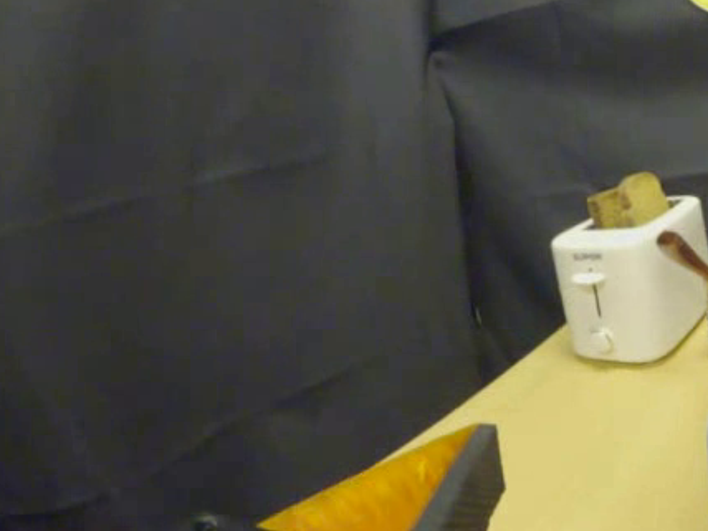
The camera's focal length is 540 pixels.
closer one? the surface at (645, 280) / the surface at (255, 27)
surface at (645, 280)
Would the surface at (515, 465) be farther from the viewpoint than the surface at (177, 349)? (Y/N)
N.
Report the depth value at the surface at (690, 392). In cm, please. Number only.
44.2
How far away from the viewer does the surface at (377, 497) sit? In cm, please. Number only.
12.0
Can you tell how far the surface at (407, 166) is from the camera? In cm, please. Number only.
94.5
